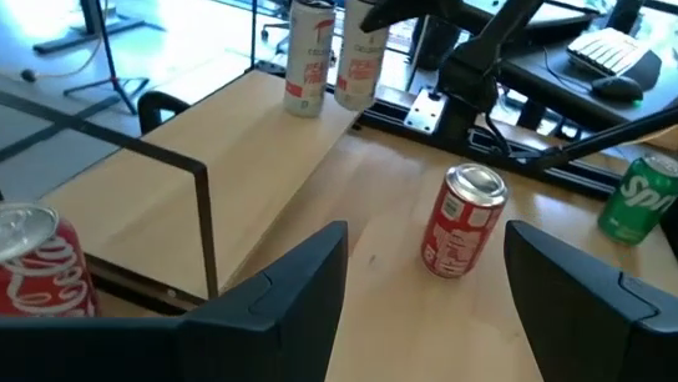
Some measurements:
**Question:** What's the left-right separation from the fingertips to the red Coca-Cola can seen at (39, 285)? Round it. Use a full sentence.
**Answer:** Compared with the fingertips, the red Coca-Cola can seen at (39, 285) sits off to the side by 23 cm to the left.

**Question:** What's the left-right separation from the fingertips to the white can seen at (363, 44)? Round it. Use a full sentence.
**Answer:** Compared with the fingertips, the white can seen at (363, 44) sits off to the side by 4 cm to the left.

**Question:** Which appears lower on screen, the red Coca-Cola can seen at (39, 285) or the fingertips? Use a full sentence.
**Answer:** In the picture, the red Coca-Cola can seen at (39, 285) appears lower than the fingertips.

